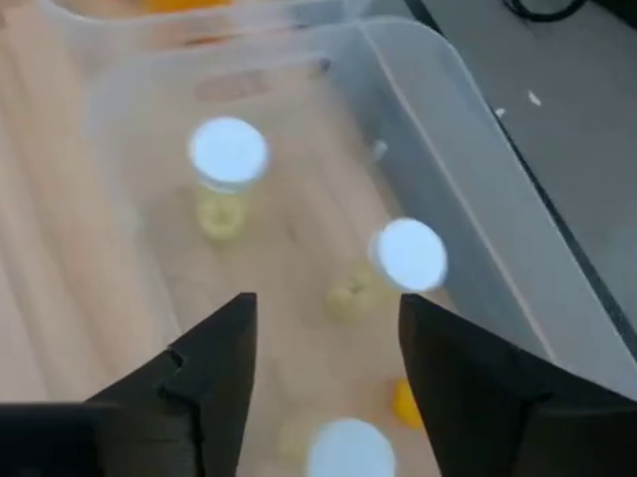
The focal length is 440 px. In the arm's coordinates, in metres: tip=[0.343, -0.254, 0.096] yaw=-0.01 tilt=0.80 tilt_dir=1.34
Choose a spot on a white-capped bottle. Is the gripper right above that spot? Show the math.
White-capped bottle: pixel (229, 151)
Spot straight below the gripper: (266, 362)
Offset right in the picture ≈ -0.027 m
Offset up in the picture ≈ 0.063 m
Picture right, in the arm's axes = (cos(yaw), sin(yaw)) = (cos(-0.01), sin(-0.01)) = (1.000, -0.010)
Picture up, in the arm's axes = (-sin(yaw), cos(yaw)) = (0.010, 1.000)
Move = offset right × picture right + offset up × picture up = -0.027 × (1.000, -0.010) + 0.063 × (0.010, 1.000) = (-0.026, 0.063) m
Target = tip + move = (0.343, -0.254) + (-0.026, 0.063) = (0.317, -0.191) m
Distance to move = √((-0.026)² + 0.063²) = 0.068 m
Lined up (within 0.02 m)? 0.068 ≥ 0.02, so no
